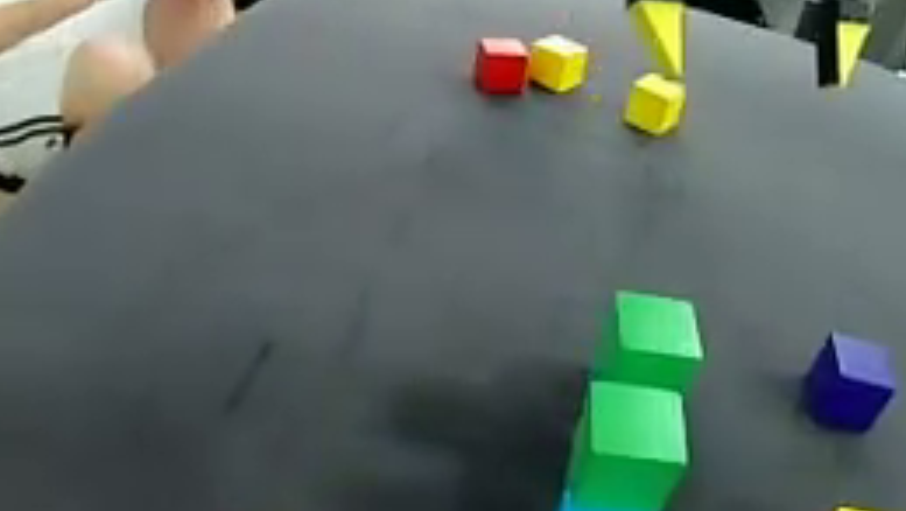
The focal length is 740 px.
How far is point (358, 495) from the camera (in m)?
0.255
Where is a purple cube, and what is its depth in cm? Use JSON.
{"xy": [851, 376], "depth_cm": 30.5}
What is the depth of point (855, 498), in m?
0.290
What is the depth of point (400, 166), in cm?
42.6
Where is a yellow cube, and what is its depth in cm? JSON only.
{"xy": [554, 61], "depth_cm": 52.6}
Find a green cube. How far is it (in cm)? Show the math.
Position in the image: (624, 463)
Endpoints: (575, 438), (688, 461)
Apparent span = √((688 − 575)² + (461 − 438)²) = 115 px
Actual span ≈ 3.5 cm
Distance from the camera = focal length × actual span / apparent span = 740 × 3.5 / 115 = 22.5 cm
